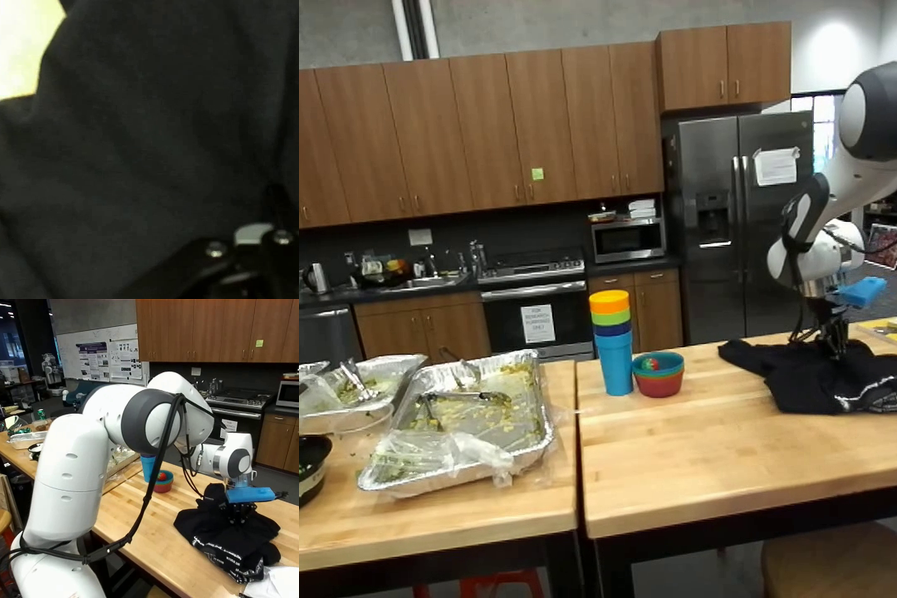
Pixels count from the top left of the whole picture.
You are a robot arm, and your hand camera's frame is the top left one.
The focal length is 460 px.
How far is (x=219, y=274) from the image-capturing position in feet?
0.359

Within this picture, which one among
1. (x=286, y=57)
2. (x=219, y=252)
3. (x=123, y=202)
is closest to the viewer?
(x=219, y=252)

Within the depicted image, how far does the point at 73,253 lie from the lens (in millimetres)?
169

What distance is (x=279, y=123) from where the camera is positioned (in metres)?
0.152

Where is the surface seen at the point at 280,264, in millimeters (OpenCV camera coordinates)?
(32, 28, 108)

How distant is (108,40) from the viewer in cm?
16.0

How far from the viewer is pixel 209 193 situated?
0.165 meters

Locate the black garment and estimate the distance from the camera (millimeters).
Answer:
[172, 108], 162 millimeters

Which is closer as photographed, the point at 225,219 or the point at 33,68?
the point at 225,219

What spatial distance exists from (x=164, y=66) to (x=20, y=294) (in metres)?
0.094

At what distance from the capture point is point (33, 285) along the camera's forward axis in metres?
0.170

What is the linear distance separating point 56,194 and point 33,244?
2.0 centimetres

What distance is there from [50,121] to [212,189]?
6.1 centimetres

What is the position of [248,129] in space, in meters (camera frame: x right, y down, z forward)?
(0.034, -0.007, 0.156)

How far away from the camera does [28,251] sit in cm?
17.3

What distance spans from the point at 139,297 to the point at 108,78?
84 millimetres

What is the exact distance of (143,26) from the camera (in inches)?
6.16

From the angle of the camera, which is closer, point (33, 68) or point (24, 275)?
point (24, 275)
